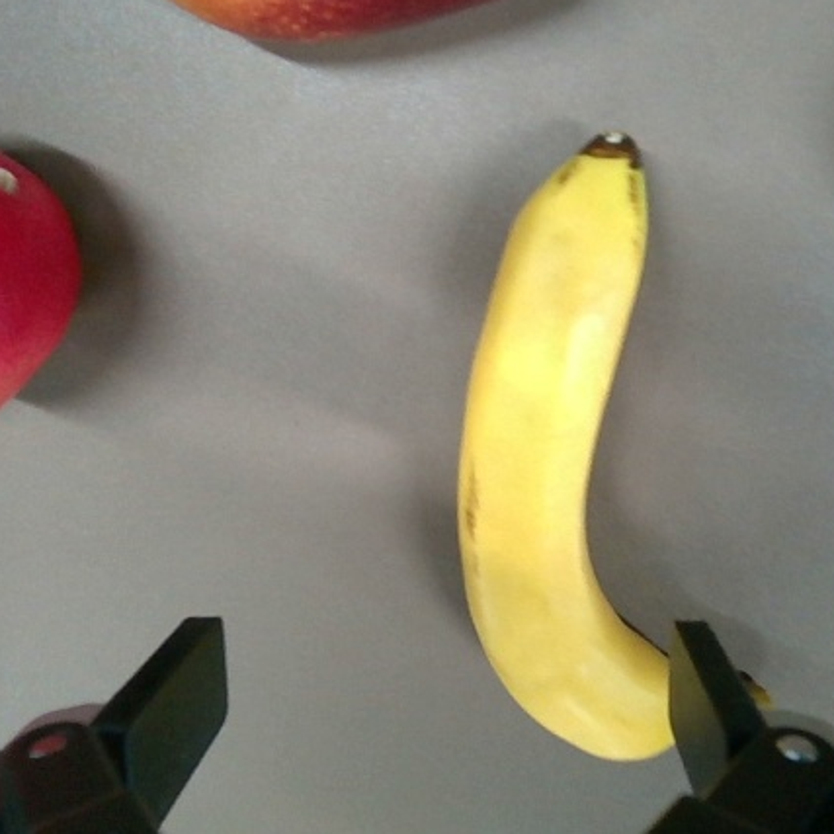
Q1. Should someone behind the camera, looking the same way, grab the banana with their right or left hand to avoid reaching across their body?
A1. Right.

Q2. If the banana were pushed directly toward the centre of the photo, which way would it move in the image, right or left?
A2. Left.

